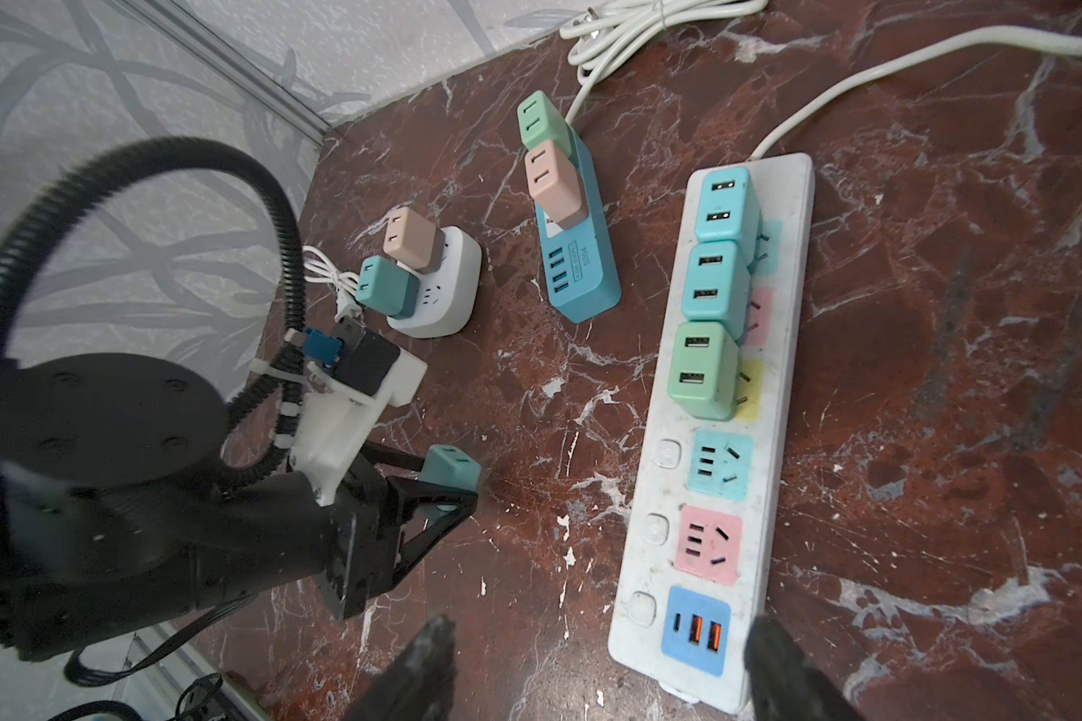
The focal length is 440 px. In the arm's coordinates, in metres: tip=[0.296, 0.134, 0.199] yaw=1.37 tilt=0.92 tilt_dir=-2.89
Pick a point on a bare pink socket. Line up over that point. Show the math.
Bare pink socket: at (707, 544)
Where the gripper would land: (742, 581)
Error right in the image ≈ -0.017 m
Error up in the image ≈ 0.017 m
Image right, in the arm's axes = (cos(yaw), sin(yaw)) = (cos(1.37), sin(1.37)) = (0.199, 0.980)
Image up, in the arm's axes = (-sin(yaw), cos(yaw)) = (-0.980, 0.199)
Move = error right * image right + error up * image up = -0.017 * (0.199, 0.980) + 0.017 * (-0.980, 0.199) = (-0.020, -0.013) m
Goal = tip + move = (0.296, 0.134) + (-0.020, -0.013) = (0.276, 0.121) m
Distance to move = sqrt((-0.020)^2 + (-0.013)^2) = 0.024 m
Lined up already (within 0.02 m)? 0.024 >= 0.02, so no
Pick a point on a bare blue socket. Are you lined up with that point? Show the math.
Bare blue socket: at (719, 467)
Where the gripper would land: (742, 581)
Error right in the image ≈ -0.006 m
Error up in the image ≈ 0.056 m
Image right, in the arm's axes = (cos(yaw), sin(yaw)) = (cos(1.37), sin(1.37)) = (0.199, 0.980)
Image up, in the arm's axes = (-sin(yaw), cos(yaw)) = (-0.980, 0.199)
Move = error right * image right + error up * image up = -0.006 * (0.199, 0.980) + 0.056 * (-0.980, 0.199) = (-0.056, 0.005) m
Goal = tip + move = (0.296, 0.134) + (-0.056, 0.005) = (0.240, 0.139) m
Distance to move = sqrt((-0.056)^2 + 0.005^2) = 0.056 m
Lined up (within 0.02 m)? 0.056 >= 0.02, so no
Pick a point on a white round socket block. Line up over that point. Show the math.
White round socket block: at (448, 293)
Where the gripper would land: (742, 581)
Error right in the image ≈ -0.241 m
Error up in the image ≈ 0.226 m
Image right, in the arm's axes = (cos(yaw), sin(yaw)) = (cos(1.37), sin(1.37)) = (0.199, 0.980)
Image up, in the arm's axes = (-sin(yaw), cos(yaw)) = (-0.980, 0.199)
Move = error right * image right + error up * image up = -0.241 * (0.199, 0.980) + 0.226 * (-0.980, 0.199) = (-0.269, -0.191) m
Goal = tip + move = (0.296, 0.134) + (-0.269, -0.191) = (0.027, -0.057) m
Distance to move = sqrt((-0.269)^2 + (-0.191)^2) = 0.330 m
Lined up already (within 0.02 m)? 0.330 >= 0.02, so no
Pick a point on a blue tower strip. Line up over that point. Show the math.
Blue tower strip: at (578, 279)
Where the gripper would land: (742, 581)
Error right in the image ≈ -0.100 m
Error up in the image ≈ 0.198 m
Image right, in the arm's axes = (cos(yaw), sin(yaw)) = (cos(1.37), sin(1.37)) = (0.199, 0.980)
Image up, in the arm's axes = (-sin(yaw), cos(yaw)) = (-0.980, 0.199)
Move = error right * image right + error up * image up = -0.100 * (0.199, 0.980) + 0.198 * (-0.980, 0.199) = (-0.214, -0.059) m
Goal = tip + move = (0.296, 0.134) + (-0.214, -0.059) = (0.082, 0.075) m
Distance to move = sqrt((-0.214)^2 + (-0.059)^2) = 0.222 m
Lined up already (within 0.02 m)? 0.222 >= 0.02, so no
